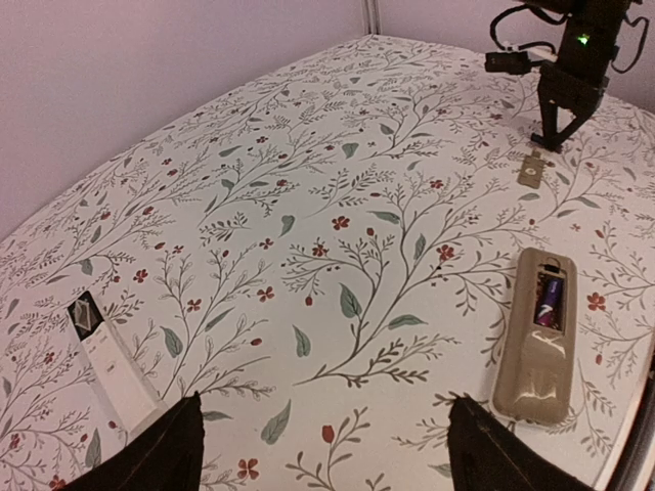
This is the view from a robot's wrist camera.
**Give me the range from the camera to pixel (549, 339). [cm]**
It's roughly 17.9 cm from the lens.

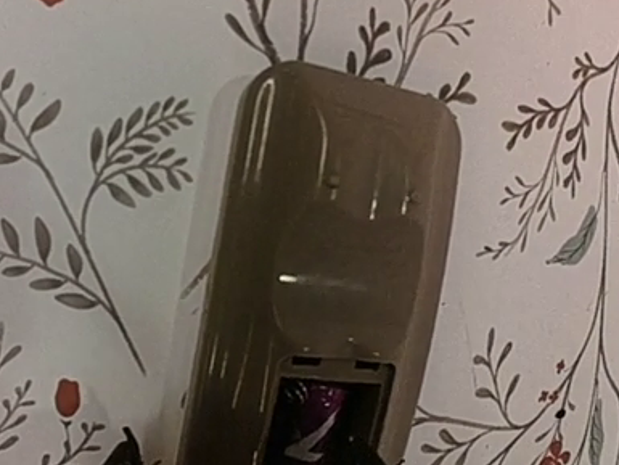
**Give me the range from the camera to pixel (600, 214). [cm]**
It's roughly 16.0 cm from the lens.

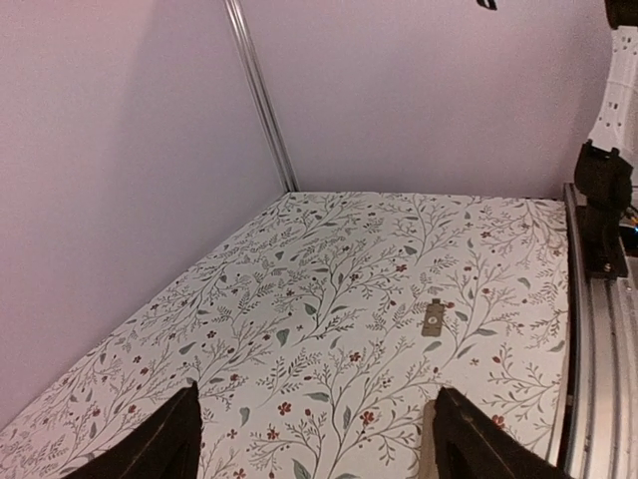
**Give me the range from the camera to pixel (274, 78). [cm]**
It's roughly 83.7 cm from the lens.

